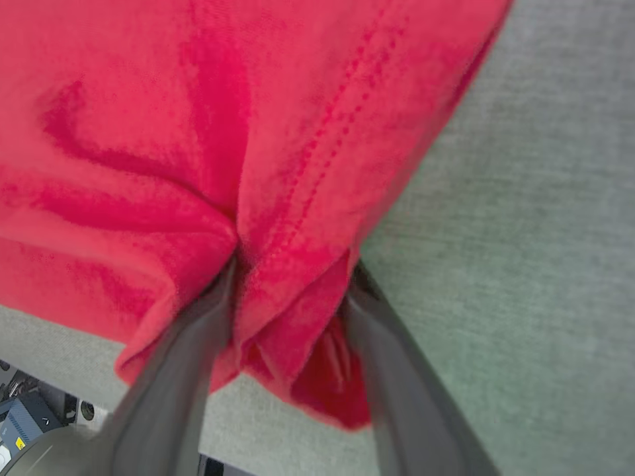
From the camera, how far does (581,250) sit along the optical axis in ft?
0.273

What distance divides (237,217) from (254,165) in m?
0.018

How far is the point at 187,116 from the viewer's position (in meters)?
0.094

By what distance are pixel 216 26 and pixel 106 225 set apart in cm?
7.2

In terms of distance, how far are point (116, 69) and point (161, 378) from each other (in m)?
0.096

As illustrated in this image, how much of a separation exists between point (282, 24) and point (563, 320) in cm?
10.5

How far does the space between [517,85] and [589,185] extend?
0.093ft

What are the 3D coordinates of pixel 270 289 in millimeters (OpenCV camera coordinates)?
(-13, 14, 89)

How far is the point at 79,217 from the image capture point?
0.104 meters

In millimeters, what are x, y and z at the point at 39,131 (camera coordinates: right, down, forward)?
(-100, -39, 104)

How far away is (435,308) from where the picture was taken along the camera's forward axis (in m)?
0.092

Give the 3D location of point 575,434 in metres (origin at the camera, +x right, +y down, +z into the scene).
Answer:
(0.069, 0.053, 0.092)

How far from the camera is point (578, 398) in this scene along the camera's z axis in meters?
0.090

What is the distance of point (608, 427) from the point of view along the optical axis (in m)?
0.090

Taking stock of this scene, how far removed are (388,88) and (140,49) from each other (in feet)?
0.250

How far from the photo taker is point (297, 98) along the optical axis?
84 mm

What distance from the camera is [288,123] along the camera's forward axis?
0.280 ft

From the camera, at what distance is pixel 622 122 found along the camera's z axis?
77mm
